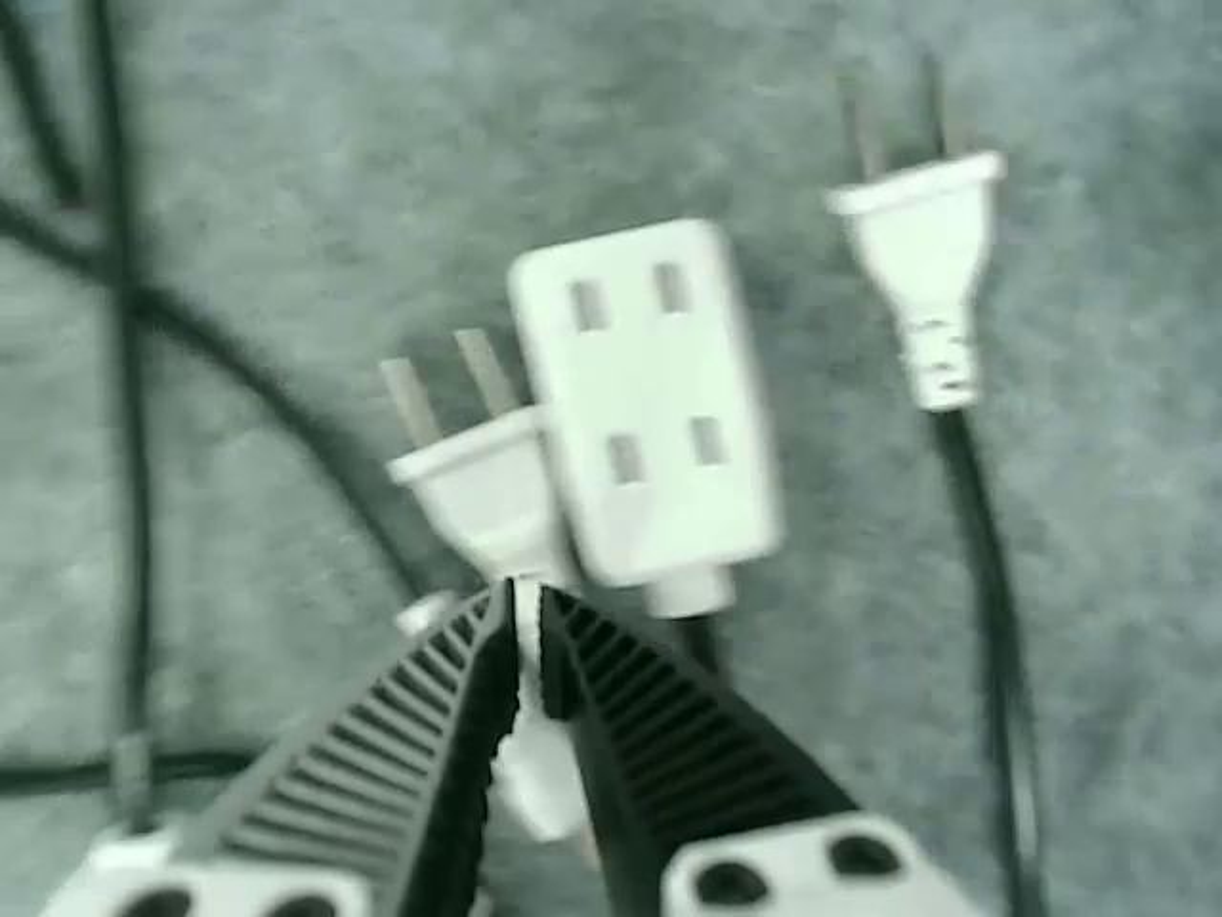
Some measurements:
[INFO] width (the white outlet block located at <631, 316>): 2.9 cm
[INFO] true length of the white outlet block located at <631, 316>: 4.7 cm
[INFO] distance between the white outlet block located at <631, 316> and the white two-prong plug located at <919, 224>: 4.9 cm
[INFO] the white two-prong plug located at <919, 224> z-depth: 13.0 cm
